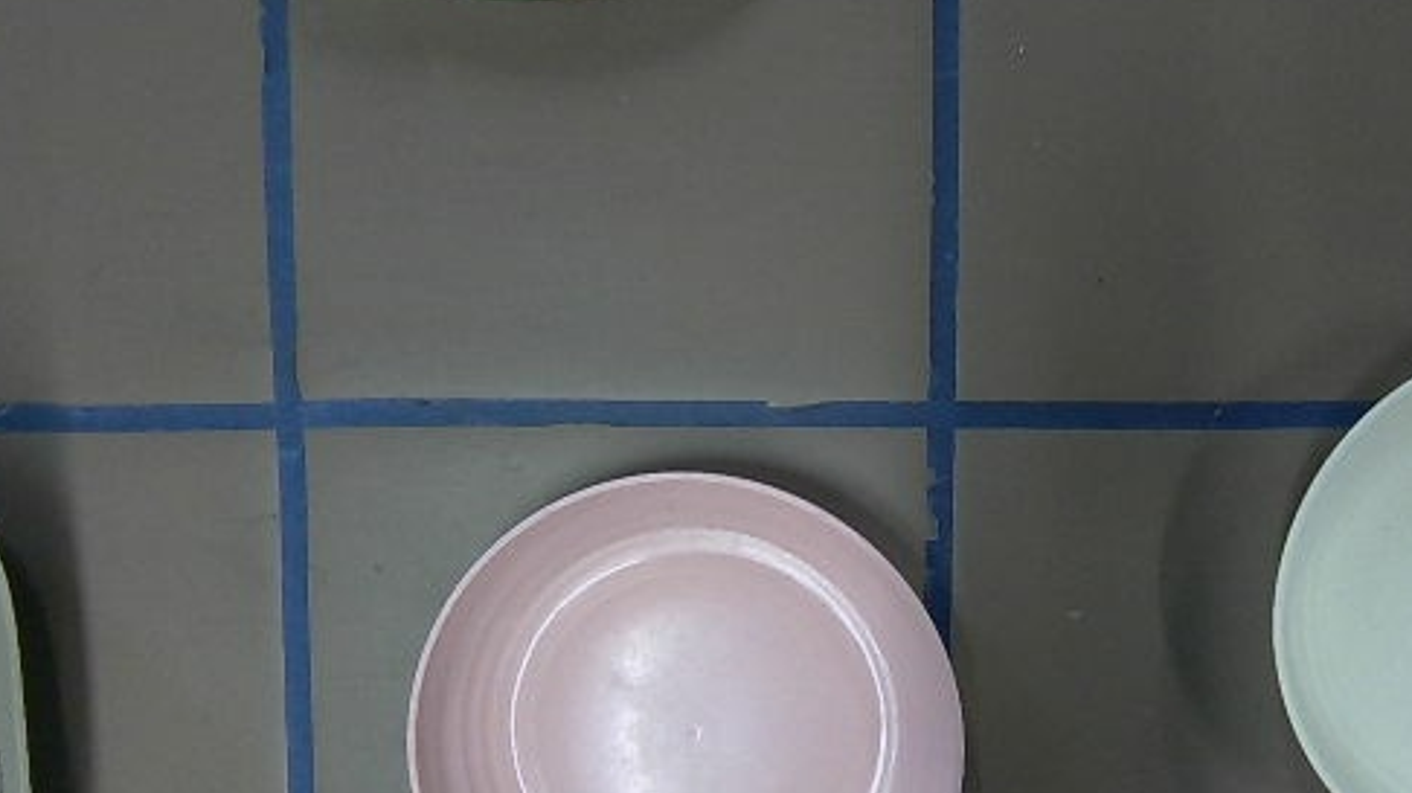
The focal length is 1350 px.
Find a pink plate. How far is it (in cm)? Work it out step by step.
Pixel: (690, 739)
Endpoints: (411, 745), (963, 745)
Span in pixels = 963 - 411 = 552 px
Actual span ≈ 20.3 cm
Distance = focal length * actual span / span in pixels = 1350 * 20.3 / 552 = 49.6 cm
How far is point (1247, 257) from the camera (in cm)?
49.4
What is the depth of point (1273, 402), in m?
0.50
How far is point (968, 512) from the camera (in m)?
0.51
